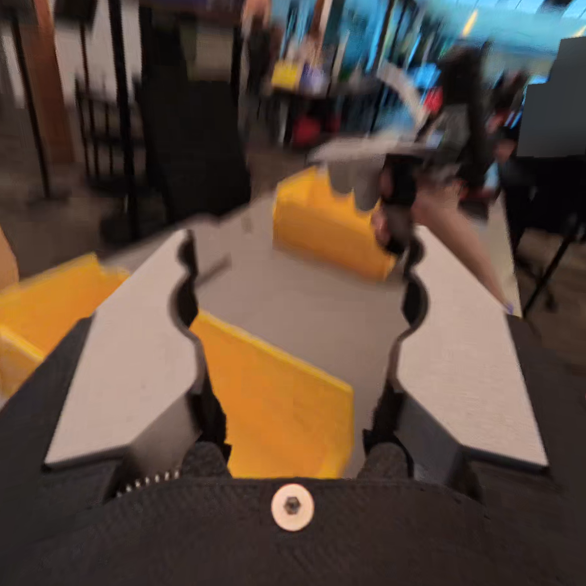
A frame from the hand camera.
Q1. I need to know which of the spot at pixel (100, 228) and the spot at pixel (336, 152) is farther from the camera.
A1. The spot at pixel (100, 228), by depth.

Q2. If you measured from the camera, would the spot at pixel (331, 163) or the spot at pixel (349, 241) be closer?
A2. The spot at pixel (331, 163) is closer to the camera.

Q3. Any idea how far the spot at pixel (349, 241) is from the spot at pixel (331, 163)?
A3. It's about 19.5 inches.

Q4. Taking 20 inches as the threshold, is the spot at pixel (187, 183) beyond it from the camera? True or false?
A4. True.

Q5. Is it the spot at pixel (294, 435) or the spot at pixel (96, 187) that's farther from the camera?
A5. The spot at pixel (96, 187) is more distant.

